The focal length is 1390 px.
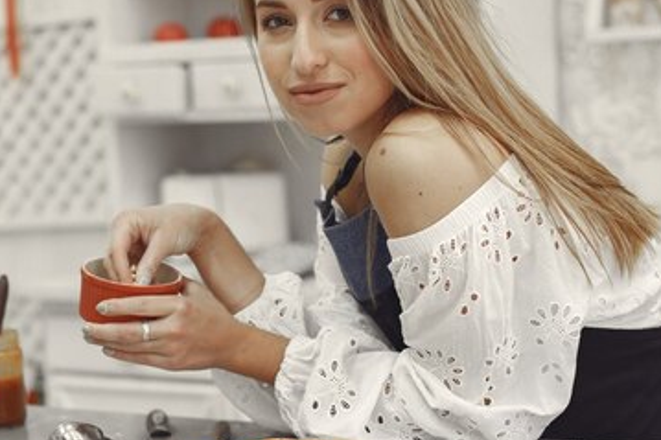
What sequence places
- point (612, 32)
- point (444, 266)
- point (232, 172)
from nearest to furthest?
point (444, 266)
point (612, 32)
point (232, 172)

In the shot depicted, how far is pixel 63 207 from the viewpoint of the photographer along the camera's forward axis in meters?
4.17

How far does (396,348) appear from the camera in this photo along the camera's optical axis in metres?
1.93

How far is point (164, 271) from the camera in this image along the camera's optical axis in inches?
74.6

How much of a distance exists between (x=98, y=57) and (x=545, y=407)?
2.40 meters

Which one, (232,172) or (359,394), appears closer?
(359,394)

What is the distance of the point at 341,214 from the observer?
2.00 m

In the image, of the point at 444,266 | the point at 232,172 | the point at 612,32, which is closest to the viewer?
the point at 444,266

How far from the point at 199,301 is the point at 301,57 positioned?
1.12ft

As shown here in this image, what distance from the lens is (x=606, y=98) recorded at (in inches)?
137

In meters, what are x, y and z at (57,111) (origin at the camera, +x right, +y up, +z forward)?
(-0.82, 0.33, 4.14)

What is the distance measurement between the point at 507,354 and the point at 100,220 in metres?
2.64

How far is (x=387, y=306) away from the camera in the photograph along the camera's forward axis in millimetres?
1901

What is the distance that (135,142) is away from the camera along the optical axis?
12.2 feet

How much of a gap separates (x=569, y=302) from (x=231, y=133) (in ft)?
7.78

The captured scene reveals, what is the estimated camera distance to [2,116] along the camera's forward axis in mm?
4201

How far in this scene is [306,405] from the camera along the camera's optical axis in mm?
1675

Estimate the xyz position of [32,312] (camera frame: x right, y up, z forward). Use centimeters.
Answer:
(-92, -28, 424)

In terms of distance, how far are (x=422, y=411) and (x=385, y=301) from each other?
0.96 feet

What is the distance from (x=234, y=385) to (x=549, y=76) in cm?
175

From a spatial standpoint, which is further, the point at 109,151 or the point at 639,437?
the point at 109,151

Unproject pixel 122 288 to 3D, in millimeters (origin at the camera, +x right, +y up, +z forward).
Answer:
(-251, -82, 1666)

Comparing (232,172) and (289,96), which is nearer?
(289,96)
